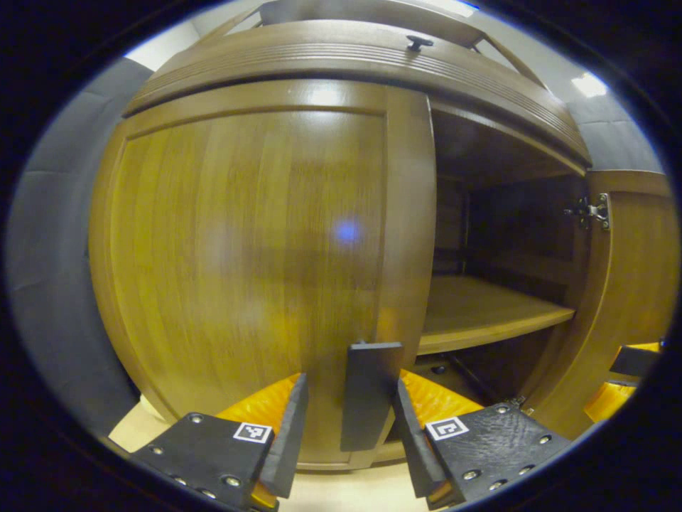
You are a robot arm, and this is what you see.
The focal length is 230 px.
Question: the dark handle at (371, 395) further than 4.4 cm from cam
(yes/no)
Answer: yes

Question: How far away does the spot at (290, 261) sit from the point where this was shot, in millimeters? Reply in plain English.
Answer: Measured from the camera, the spot at (290, 261) is 103 mm away.

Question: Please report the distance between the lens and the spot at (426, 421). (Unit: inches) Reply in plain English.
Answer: The range from the camera to the spot at (426, 421) is 2.2 in.

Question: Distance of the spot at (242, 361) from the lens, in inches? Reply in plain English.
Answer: In camera coordinates, the spot at (242, 361) has a depth of 3.8 in.

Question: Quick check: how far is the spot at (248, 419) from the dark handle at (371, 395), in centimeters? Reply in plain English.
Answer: The estimated distance from the dark handle at (371, 395) to the spot at (248, 419) is 6.0 cm.

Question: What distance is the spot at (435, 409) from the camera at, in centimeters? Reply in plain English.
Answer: From the lens, the spot at (435, 409) is about 6.3 cm away.

